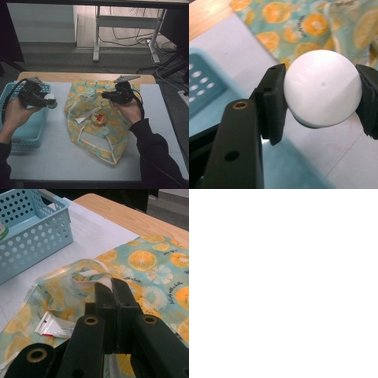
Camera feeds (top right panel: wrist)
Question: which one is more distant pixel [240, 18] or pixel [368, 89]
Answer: pixel [240, 18]

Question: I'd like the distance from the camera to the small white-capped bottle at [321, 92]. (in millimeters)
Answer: ~76 millimeters

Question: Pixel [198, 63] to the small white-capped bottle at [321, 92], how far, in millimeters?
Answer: ~180 millimeters

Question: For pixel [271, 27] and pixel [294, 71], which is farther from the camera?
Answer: pixel [271, 27]

